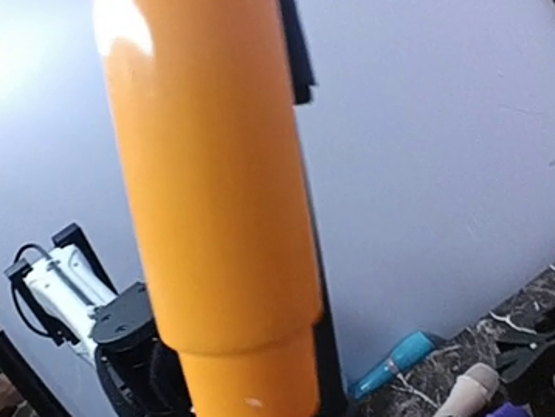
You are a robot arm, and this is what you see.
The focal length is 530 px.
the point at (357, 234) z distance from camera ... 74.5 centimeters
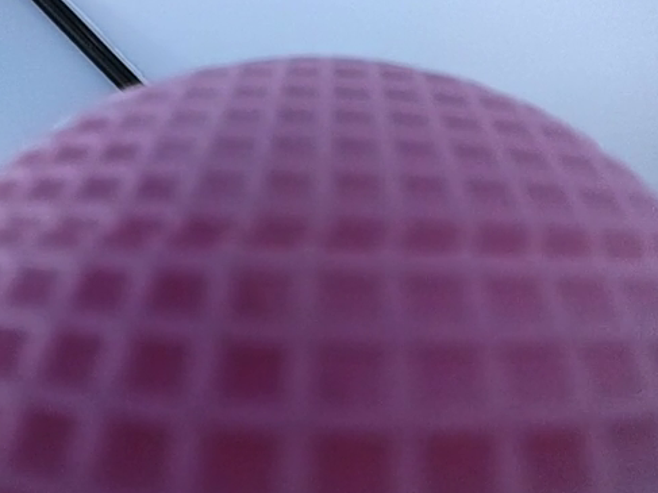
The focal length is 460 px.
the point at (542, 6) z distance from camera ... 37.9 centimeters
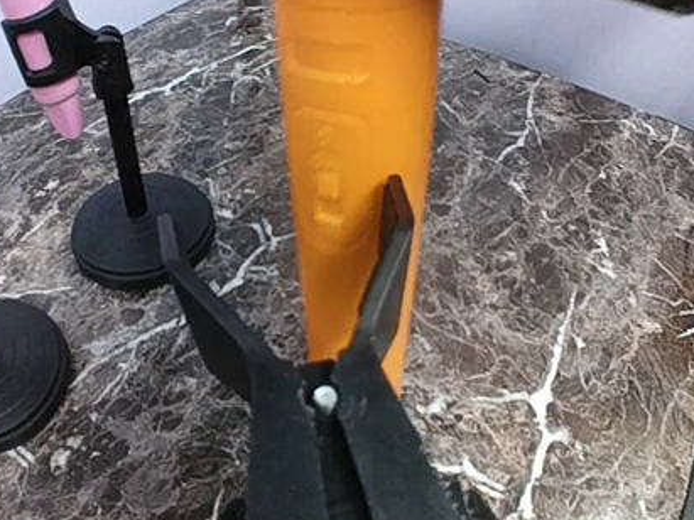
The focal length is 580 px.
the point at (44, 287) z distance from camera ... 37.9 centimeters
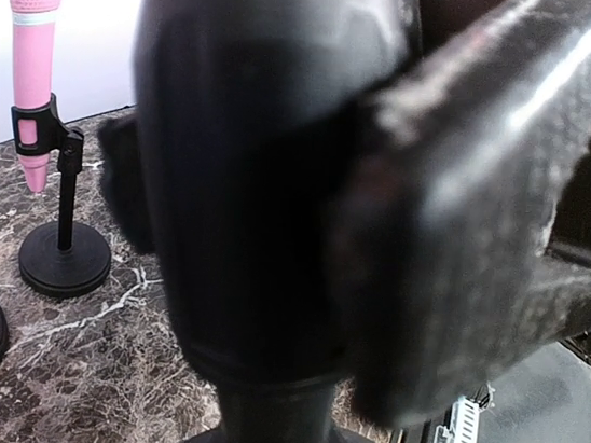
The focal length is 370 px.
the point at (24, 64) z distance from camera ... 20.6 centimeters
